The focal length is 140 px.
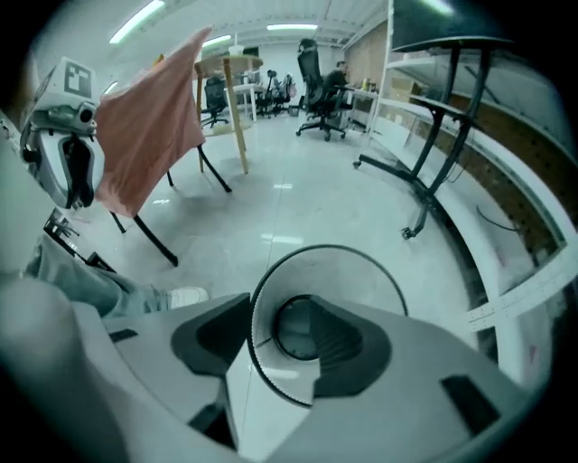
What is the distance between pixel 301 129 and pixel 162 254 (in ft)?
6.336

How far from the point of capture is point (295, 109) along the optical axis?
2783mm

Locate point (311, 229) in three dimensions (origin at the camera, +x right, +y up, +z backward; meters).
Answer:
(0.132, 0.009, -0.597)

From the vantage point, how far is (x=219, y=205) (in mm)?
711

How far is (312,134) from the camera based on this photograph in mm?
1647

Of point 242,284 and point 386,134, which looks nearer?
point 242,284

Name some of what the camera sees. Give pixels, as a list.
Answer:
- white shelving rack (489, 191)
- wastebasket (361, 275)

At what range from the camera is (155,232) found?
1.953ft

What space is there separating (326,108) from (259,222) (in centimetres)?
162.8

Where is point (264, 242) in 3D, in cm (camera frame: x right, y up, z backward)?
(-7.1, -4.8, -56.0)

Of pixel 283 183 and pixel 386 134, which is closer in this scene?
pixel 283 183

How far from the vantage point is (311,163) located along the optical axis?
102.0 centimetres

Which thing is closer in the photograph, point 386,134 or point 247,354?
point 247,354

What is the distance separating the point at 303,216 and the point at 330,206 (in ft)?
0.560

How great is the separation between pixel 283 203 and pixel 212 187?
50.1 cm

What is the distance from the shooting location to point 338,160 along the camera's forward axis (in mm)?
1071

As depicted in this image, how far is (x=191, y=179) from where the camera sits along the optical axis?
0.914 m

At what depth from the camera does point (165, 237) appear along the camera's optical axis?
0.580m
